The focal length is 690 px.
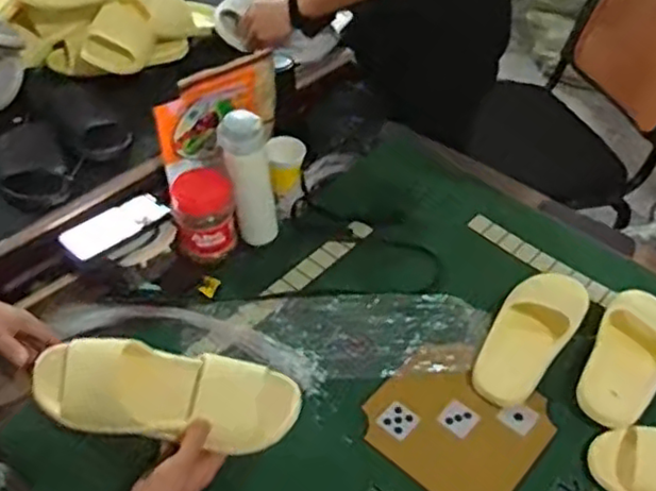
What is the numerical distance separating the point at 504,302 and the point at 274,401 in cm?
39.1

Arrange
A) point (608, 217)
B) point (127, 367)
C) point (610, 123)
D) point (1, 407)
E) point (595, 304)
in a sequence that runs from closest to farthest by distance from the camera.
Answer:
point (127, 367) < point (1, 407) < point (595, 304) < point (608, 217) < point (610, 123)

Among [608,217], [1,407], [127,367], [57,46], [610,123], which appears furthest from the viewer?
[610,123]

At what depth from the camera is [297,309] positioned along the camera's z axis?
1.009m

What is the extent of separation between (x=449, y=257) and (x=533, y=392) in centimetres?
25.5

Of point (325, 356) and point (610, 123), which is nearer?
point (325, 356)

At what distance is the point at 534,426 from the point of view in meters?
0.879

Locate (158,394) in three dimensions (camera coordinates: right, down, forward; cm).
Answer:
(-19.0, 16.8, 77.6)

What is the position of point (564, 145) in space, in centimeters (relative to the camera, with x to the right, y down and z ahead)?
(58.8, -25.0, 172.0)

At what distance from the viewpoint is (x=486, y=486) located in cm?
83.0

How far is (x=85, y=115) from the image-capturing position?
1.069 m

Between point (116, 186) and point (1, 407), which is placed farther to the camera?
point (116, 186)

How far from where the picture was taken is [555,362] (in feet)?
3.085

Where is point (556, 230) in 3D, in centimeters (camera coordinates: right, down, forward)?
(37.4, -2.5, 112.8)

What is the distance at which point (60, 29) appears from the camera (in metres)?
1.153

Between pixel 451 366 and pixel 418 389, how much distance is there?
0.191ft

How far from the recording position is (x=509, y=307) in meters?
0.970

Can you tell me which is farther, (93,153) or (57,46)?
(57,46)

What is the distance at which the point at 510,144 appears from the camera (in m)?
1.806

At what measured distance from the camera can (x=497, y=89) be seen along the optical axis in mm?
1827

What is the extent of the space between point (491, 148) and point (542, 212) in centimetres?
70.4

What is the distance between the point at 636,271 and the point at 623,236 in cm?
7.8

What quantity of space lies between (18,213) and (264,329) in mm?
384
